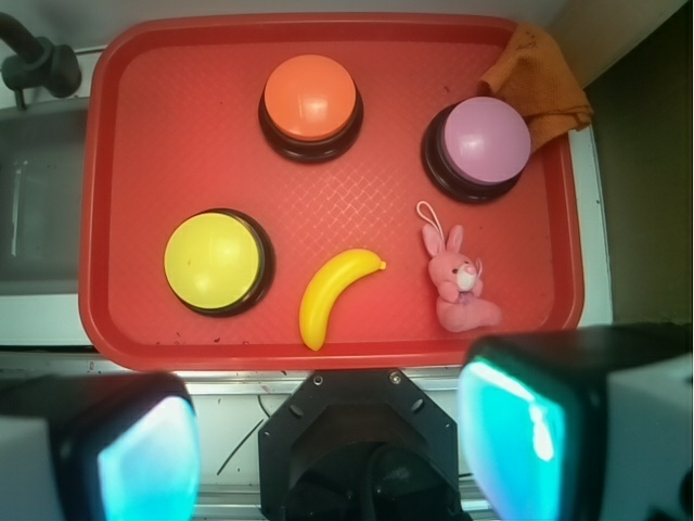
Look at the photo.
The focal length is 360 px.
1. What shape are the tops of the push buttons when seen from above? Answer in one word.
Round
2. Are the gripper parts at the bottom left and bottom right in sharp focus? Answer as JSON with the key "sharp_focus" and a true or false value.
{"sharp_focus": false}
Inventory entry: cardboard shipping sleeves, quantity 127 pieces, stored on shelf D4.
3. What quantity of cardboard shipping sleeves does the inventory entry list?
The entry lists 127 pieces.
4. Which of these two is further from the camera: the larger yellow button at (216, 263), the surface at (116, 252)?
surface at (116, 252)
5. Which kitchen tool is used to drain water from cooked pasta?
A colander
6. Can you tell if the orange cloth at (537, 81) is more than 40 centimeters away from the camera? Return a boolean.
false
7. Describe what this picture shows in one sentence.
A red tray holds three colored push buttons, a toy banana, a small pink bunny plush and part of an orange cloth, with dark gripper parts with glowing cyan areas at the bottom of the view.
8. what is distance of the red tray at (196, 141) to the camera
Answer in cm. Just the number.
32.7
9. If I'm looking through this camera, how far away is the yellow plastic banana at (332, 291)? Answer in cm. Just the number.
29.7
